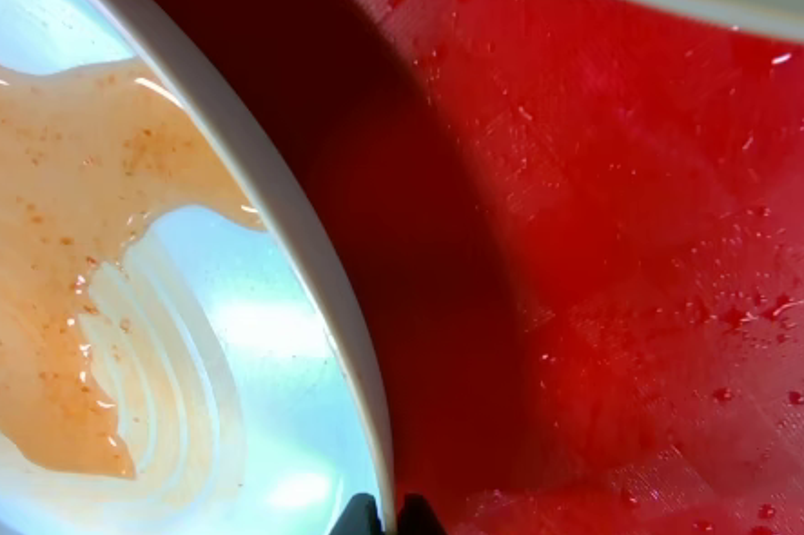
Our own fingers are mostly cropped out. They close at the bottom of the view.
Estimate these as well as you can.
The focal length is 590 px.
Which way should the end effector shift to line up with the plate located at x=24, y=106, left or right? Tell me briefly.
left
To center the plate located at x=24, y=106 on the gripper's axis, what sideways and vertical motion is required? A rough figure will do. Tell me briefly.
You'd move 5cm left and 6cm up.
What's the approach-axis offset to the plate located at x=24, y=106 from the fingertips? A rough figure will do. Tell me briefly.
Looks like 2cm.
